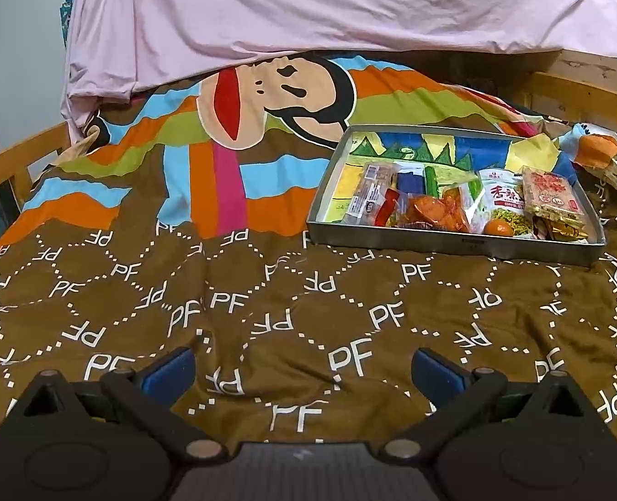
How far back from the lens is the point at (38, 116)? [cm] about 85.3 cm
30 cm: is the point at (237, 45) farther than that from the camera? yes
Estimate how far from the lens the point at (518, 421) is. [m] about 0.059 m
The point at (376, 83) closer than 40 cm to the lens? no
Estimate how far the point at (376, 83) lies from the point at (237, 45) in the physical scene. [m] about 0.302 m
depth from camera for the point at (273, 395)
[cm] about 19.8 cm
